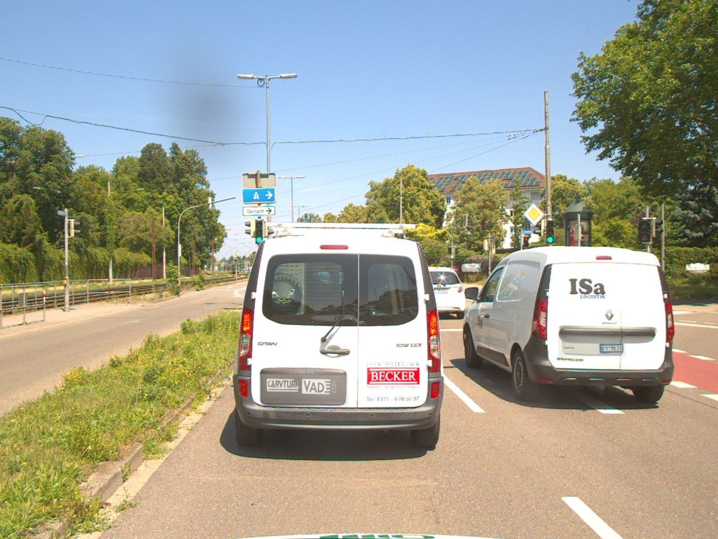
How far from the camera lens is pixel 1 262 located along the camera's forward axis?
4921 cm

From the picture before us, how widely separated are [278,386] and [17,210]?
56.5 metres

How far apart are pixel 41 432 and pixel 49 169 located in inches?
2475

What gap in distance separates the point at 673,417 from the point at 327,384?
13.9 feet

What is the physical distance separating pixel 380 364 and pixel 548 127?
37.7 meters

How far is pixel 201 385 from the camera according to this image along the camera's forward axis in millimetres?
8607

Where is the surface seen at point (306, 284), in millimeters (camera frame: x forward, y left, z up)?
(6007, 437, -122)

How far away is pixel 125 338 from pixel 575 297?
432 inches

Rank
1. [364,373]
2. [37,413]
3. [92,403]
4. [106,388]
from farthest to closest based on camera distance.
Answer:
[106,388]
[92,403]
[37,413]
[364,373]

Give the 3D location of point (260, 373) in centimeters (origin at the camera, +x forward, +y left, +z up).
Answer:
(559, 76, -77)

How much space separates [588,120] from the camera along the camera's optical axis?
41.2 meters

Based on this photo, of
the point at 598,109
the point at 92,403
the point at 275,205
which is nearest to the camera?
the point at 92,403

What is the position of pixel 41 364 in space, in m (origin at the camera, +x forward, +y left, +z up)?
(11.55, 5.12, -1.46)

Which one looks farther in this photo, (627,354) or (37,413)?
(627,354)

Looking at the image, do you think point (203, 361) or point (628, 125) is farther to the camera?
point (628, 125)

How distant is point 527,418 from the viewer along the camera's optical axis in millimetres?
7532

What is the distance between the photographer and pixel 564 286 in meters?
8.03

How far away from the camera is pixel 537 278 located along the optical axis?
8578 mm

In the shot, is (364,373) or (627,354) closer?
(364,373)

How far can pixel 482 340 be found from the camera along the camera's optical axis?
10711mm

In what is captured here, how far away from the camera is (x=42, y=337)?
1682 centimetres

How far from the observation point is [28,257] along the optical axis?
53910mm

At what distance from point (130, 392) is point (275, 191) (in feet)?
63.8
